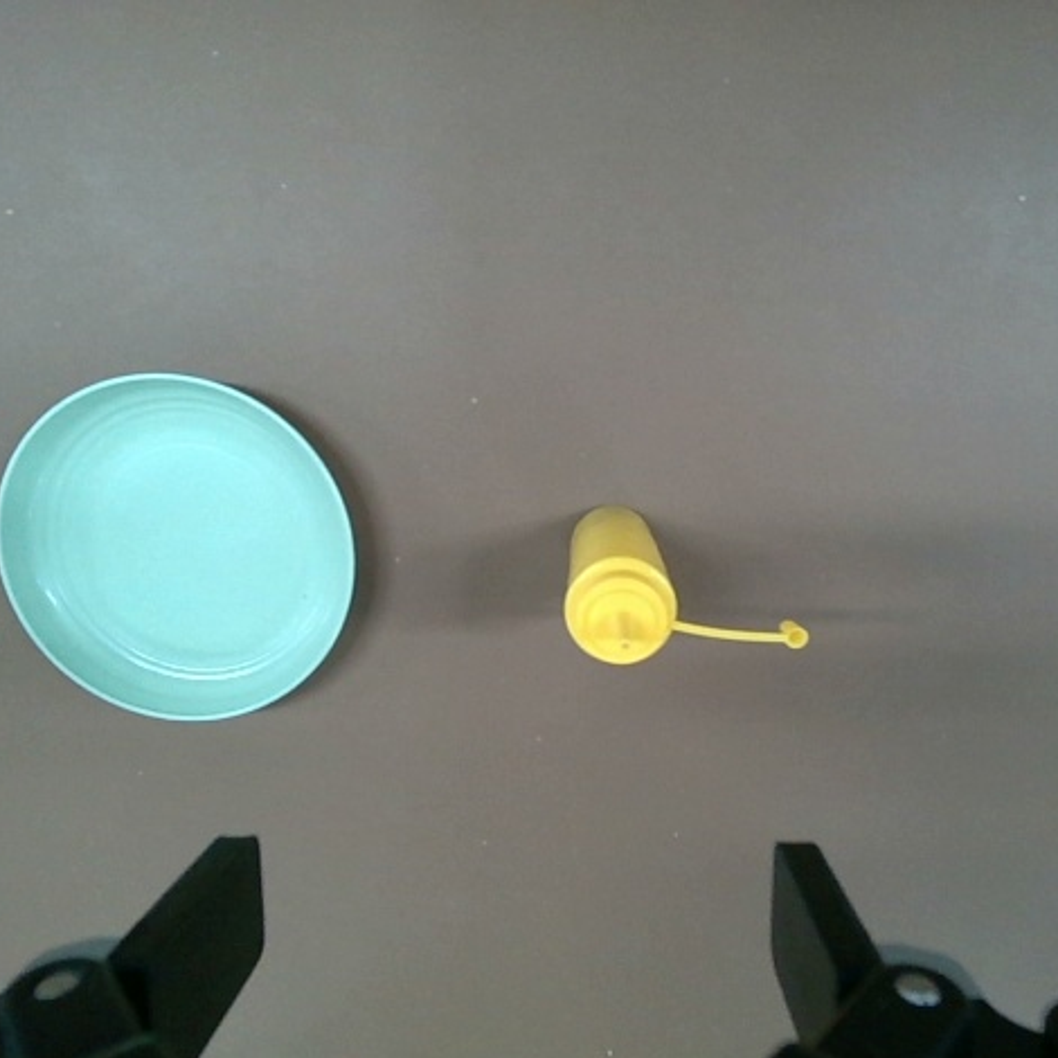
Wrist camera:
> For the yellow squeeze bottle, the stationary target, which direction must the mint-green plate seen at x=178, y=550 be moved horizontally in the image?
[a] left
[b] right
b
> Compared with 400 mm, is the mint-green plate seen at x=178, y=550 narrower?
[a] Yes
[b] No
a
